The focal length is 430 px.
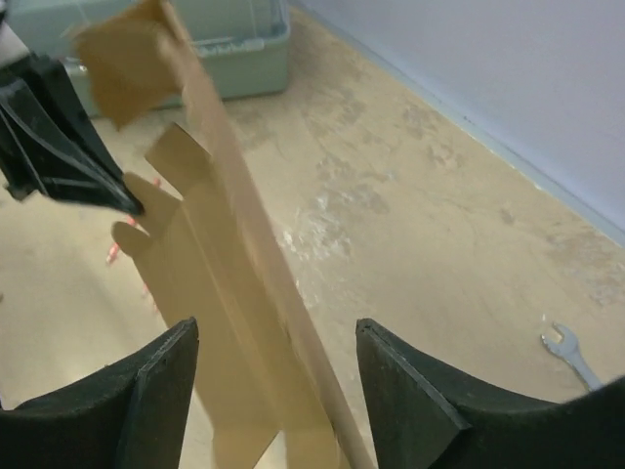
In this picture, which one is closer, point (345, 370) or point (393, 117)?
point (345, 370)

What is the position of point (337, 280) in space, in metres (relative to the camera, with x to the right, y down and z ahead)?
(0.030, 0.057, 0.526)

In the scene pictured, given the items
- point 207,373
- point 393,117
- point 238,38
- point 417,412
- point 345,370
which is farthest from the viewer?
point 393,117

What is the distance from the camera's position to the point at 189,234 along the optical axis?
0.305 meters

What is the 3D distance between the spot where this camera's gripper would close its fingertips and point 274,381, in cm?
14.3

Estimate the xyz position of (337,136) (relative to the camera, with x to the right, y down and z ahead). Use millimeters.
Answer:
(36, -148, 648)

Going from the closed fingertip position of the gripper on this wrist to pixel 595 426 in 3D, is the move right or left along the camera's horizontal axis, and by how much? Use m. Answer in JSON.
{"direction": "right", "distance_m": 0.039}

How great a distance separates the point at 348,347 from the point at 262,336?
231 millimetres

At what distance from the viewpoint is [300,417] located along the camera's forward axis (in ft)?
0.868

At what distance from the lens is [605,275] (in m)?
0.520

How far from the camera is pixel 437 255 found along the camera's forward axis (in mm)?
540

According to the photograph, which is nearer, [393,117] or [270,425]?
[270,425]

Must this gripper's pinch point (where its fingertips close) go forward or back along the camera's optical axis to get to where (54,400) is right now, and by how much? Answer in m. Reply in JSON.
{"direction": "back", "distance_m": 0.073}

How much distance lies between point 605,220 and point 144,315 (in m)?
0.596

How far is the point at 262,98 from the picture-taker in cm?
69.7

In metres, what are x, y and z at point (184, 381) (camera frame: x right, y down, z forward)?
(-0.037, 0.042, 0.119)

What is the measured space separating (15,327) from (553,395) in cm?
63.0

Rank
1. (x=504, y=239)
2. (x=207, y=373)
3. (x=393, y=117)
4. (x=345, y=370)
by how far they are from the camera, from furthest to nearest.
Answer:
1. (x=393, y=117)
2. (x=504, y=239)
3. (x=345, y=370)
4. (x=207, y=373)

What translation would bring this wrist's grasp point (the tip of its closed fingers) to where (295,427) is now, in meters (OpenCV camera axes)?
(0.001, 0.085, 0.122)

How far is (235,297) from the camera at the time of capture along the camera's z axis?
0.283 m

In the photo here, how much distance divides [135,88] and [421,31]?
560 millimetres

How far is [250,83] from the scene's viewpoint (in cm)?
66.5

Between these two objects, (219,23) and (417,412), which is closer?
(417,412)

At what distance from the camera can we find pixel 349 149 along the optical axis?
63.3cm

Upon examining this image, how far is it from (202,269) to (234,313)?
1.65 inches

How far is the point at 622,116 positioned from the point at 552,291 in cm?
21.0

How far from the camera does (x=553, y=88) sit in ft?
1.780
